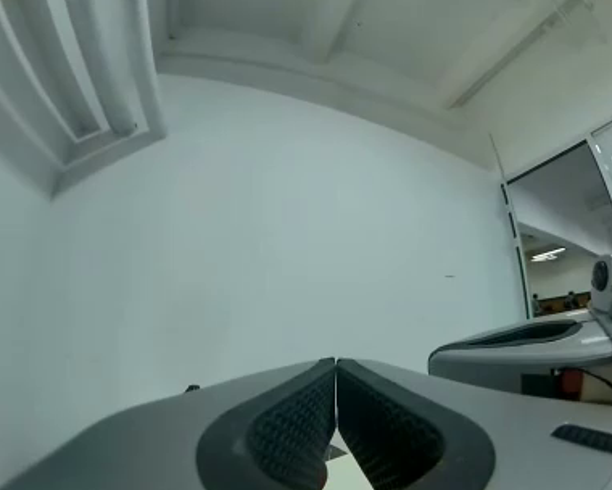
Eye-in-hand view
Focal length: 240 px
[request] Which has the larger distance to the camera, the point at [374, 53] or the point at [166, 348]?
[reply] point at [374, 53]
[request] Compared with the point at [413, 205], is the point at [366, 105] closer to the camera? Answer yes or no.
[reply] No
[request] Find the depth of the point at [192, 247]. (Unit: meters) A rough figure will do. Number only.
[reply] 1.1
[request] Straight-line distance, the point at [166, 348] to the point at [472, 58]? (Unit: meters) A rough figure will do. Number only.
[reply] 3.5
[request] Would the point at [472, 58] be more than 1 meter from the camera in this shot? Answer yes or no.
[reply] Yes
